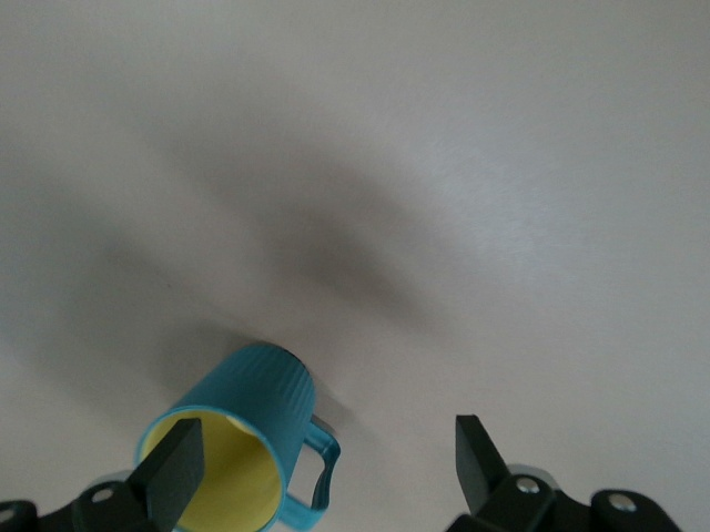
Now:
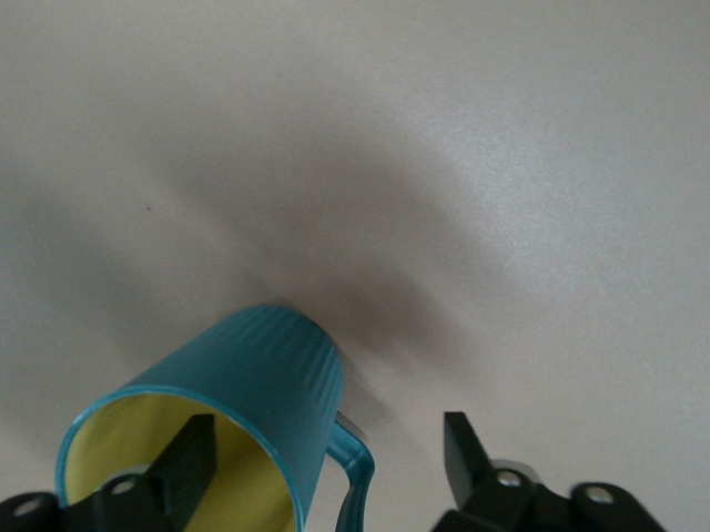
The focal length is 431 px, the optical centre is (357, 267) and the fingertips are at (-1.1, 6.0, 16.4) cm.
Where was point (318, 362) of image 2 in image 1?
[294, 382]
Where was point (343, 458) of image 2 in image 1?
[318, 447]
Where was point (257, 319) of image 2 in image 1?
[253, 356]
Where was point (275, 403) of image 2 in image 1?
[266, 412]
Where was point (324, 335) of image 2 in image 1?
[299, 362]
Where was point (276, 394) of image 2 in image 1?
[267, 406]
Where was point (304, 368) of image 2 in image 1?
[286, 388]
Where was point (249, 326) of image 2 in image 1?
[248, 362]
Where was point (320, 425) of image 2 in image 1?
[295, 424]
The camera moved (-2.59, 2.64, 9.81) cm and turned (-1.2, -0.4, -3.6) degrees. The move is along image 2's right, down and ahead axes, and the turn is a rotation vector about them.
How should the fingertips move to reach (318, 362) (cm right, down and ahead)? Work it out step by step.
Match in image 1: (294, 382)
Lens distortion: small, but the point shifts too little to triangulate reliably
Estimated depth ~ 19.3 cm
Right of the camera = (x - centre x) * depth / focal length = (318 - 357) * 19.3 / 431 = -1.7 cm
Down from the camera = (y - centre y) * depth / focal length = (362 - 267) * 19.3 / 431 = 4.3 cm
From the fingertips = (right, down, depth) - fingertips = (-1.7, 4.3, 19.3) - (-1.1, 6.0, 16.4) = (-0.6, -1.7, 2.9) cm
Would closing now pinch that exact spot? no
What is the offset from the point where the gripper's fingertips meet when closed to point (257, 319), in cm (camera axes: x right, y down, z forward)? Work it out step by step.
Match in image 1: (253, 356)
Lens distortion: small
Corrected for the turn = (253, 356) rotated by (1.2, 0.4, 3.6) degrees = (252, 340)
Parallax in y = 340 - 319 = 21 px
Pixels from centre = 340 - 267 = 73 px
Depth = (focal length * move down - pixels from centre * move ahead) / parallax = (431 * 2.64 - 73 * 9.81) / 21 = (1137.84 - 716.13) / 21 = 421.71 / 21 = 20.1 cm
Right of the camera = (x - centre x) * depth / focal length = (257 - 357) * 20.1 / 431 = -4.7 cm
Down from the camera = (y - centre y) * depth / focal length = (319 - 267) * 20.1 / 431 = 2.4 cm
From the fingertips = (right, down, depth) - fingertips = (-4.7, 2.4, 20.1) - (-1.1, 6.0, 16.4) = (-3.6, -3.6, 3.7) cm
Would closing now pinch that exact spot? no
